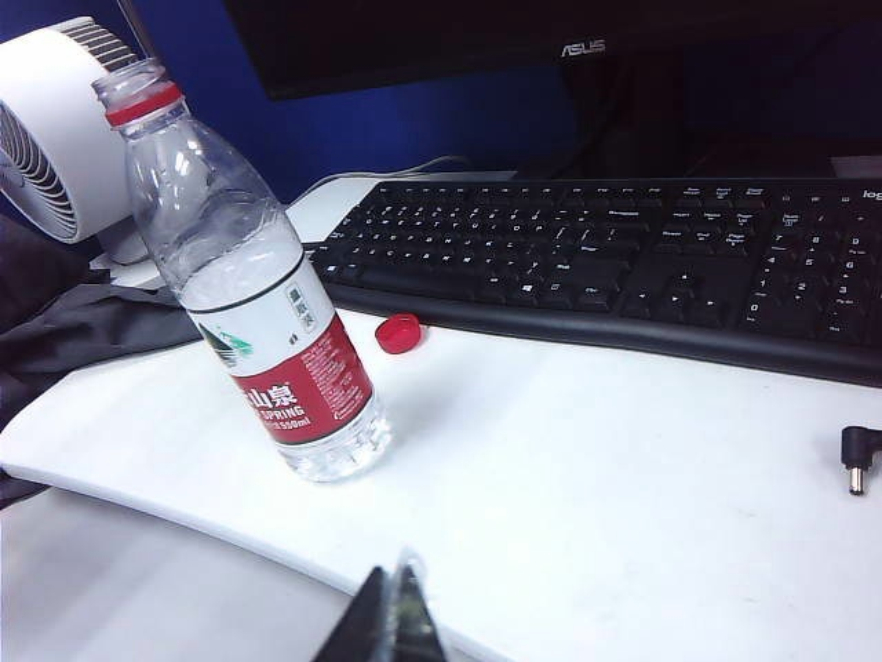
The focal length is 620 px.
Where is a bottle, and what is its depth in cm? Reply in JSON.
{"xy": [218, 235], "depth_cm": 26.8}
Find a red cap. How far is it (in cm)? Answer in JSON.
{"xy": [400, 334], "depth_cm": 44.4}
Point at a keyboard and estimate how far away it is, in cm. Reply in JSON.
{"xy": [739, 272], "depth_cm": 36.3}
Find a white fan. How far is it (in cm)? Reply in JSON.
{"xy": [62, 159], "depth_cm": 58.6}
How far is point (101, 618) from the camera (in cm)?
35.9
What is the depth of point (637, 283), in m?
0.389
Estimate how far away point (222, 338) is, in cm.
29.6
